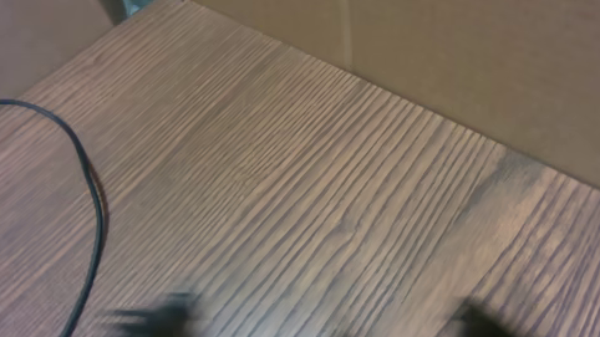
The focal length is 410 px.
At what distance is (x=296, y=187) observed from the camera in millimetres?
291

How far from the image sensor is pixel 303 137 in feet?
1.029

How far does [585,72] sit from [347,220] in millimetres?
164

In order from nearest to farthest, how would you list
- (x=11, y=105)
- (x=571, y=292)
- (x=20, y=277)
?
(x=571, y=292) → (x=20, y=277) → (x=11, y=105)

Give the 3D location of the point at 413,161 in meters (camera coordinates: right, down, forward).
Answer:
(0.083, -0.005, 0.288)

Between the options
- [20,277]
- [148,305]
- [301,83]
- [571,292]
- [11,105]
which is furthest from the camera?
[11,105]

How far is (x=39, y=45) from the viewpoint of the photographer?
0.377 meters

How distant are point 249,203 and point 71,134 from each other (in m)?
0.174

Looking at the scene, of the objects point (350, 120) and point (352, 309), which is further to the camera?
point (350, 120)

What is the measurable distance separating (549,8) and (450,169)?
12.0cm

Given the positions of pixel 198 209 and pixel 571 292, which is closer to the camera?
pixel 571 292

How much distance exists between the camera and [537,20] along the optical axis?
20.4 centimetres

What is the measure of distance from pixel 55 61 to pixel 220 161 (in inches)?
8.28

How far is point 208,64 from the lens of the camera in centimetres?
37.5

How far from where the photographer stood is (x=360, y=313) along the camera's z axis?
23.8 centimetres

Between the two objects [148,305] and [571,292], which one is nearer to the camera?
[571,292]

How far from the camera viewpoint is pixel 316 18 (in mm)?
323

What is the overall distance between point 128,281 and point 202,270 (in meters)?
0.049

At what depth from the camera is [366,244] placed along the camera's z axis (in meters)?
0.260

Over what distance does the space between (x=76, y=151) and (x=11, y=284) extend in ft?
0.356

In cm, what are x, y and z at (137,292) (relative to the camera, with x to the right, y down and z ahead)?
(-10.4, 8.0, 26.7)

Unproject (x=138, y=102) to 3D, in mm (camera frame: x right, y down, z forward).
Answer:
(-139, -57, 360)

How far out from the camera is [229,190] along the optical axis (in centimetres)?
29.8
